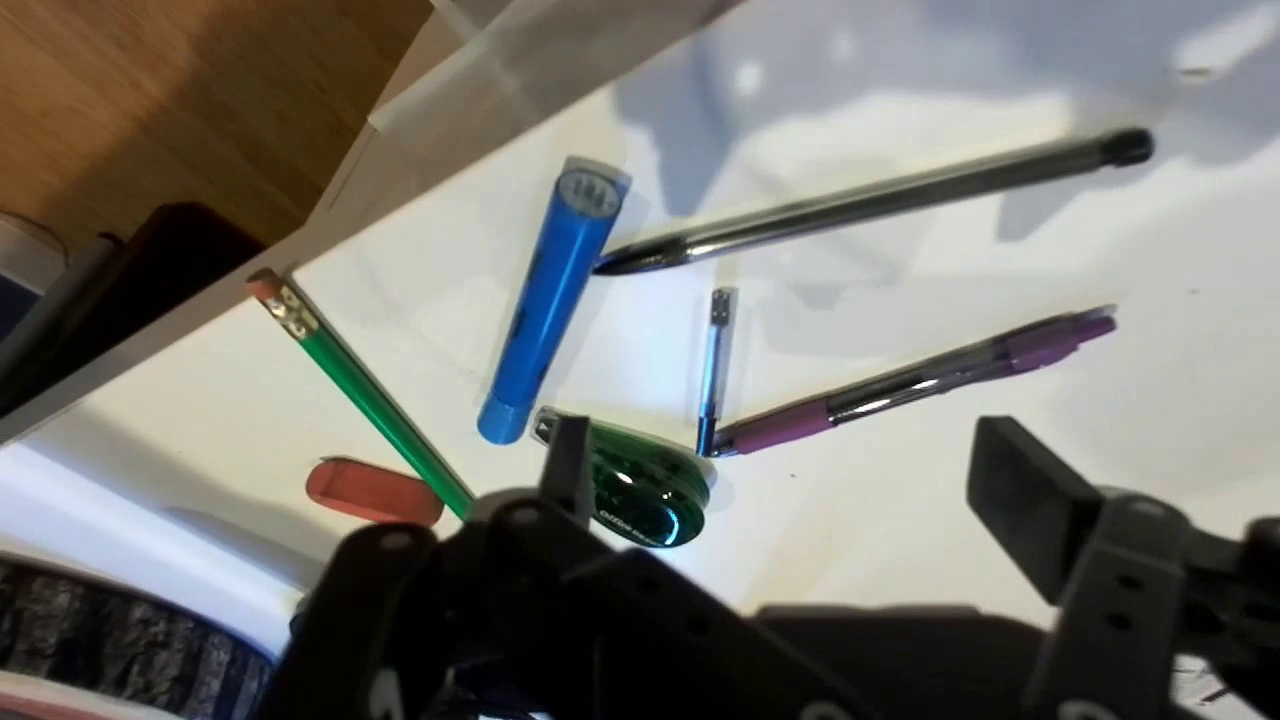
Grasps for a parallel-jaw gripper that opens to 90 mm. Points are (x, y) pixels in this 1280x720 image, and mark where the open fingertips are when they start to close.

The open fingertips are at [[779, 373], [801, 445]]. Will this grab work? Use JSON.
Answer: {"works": true}

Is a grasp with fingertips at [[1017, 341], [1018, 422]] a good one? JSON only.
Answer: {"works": false, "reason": "finger_hits_object"}

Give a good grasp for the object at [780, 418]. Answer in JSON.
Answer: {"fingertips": [[802, 357], [862, 437]]}

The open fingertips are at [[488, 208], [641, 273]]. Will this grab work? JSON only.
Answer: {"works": true}

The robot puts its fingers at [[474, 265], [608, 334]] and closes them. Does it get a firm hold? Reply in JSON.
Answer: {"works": true}

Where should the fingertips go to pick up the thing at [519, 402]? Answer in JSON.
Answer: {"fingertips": [[481, 298], [597, 335]]}

